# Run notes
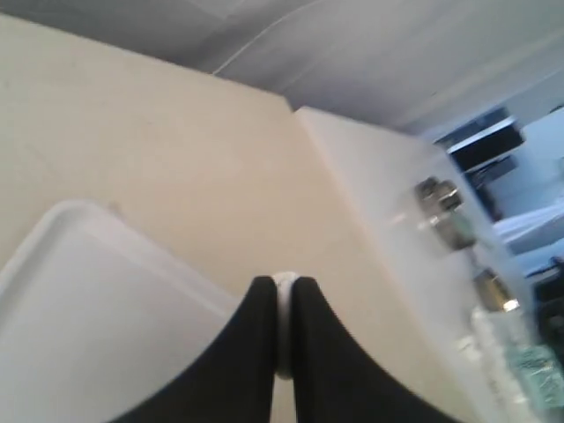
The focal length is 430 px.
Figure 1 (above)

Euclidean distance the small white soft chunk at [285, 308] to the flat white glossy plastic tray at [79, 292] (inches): 8.7
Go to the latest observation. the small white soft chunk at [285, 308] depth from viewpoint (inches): 3.9
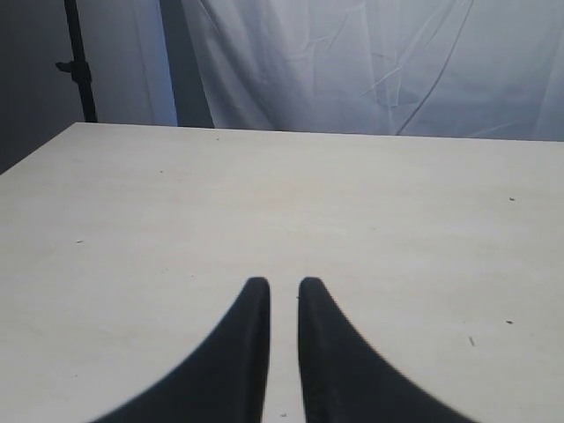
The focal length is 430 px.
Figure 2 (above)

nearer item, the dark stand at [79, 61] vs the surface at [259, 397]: surface at [259, 397]
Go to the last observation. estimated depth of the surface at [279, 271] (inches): 15.9
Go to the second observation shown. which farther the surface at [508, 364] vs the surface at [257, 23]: surface at [257, 23]
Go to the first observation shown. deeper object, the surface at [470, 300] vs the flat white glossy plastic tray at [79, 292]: surface at [470, 300]
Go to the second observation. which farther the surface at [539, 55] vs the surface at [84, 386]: surface at [539, 55]
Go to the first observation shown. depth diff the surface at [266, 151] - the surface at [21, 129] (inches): 11.3
